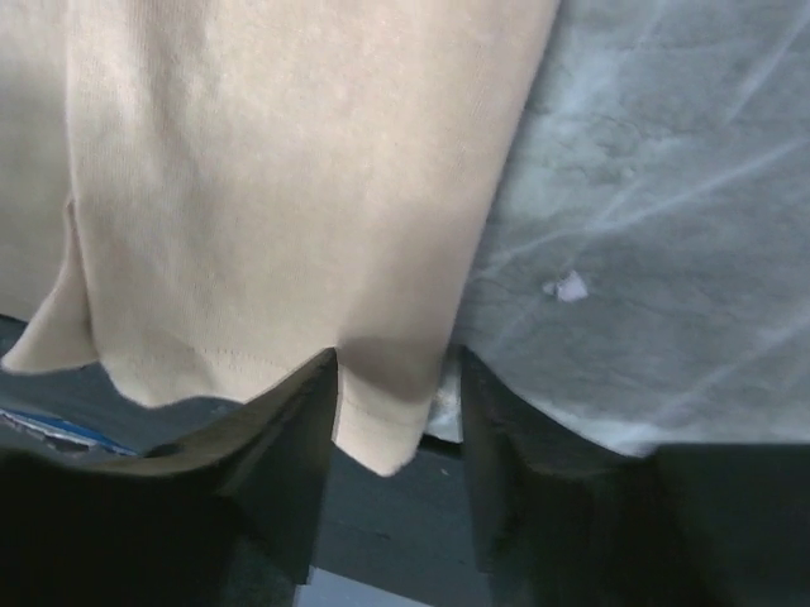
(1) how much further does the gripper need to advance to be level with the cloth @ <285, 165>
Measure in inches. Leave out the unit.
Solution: 1.1
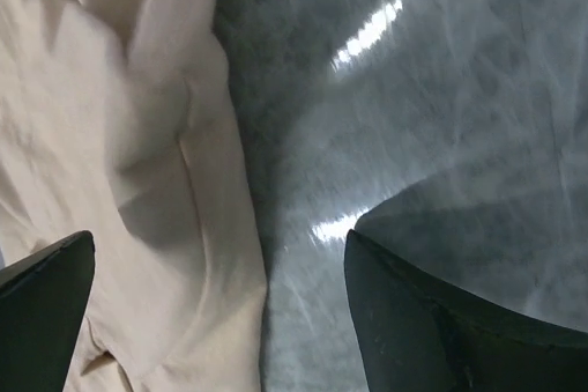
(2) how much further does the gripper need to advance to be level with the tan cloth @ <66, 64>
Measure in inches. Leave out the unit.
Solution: 2.5
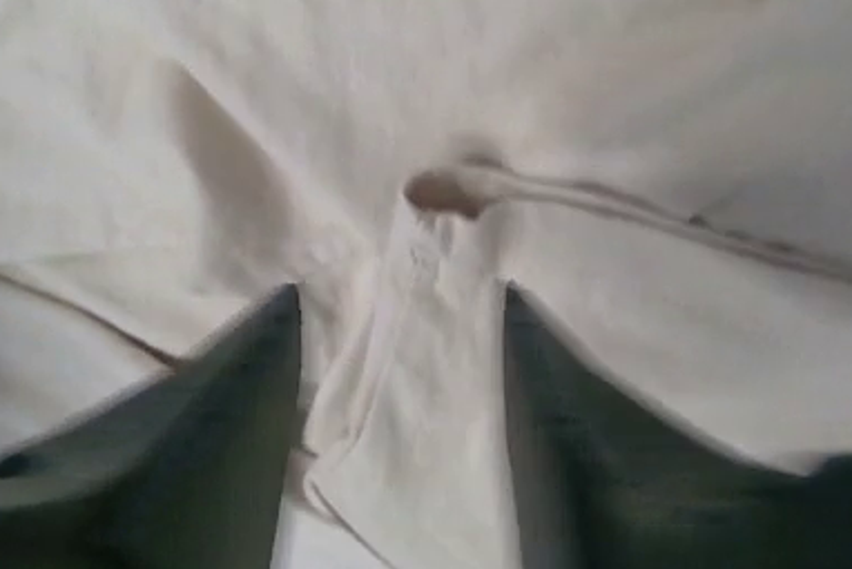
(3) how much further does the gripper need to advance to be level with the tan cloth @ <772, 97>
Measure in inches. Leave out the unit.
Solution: 1.5
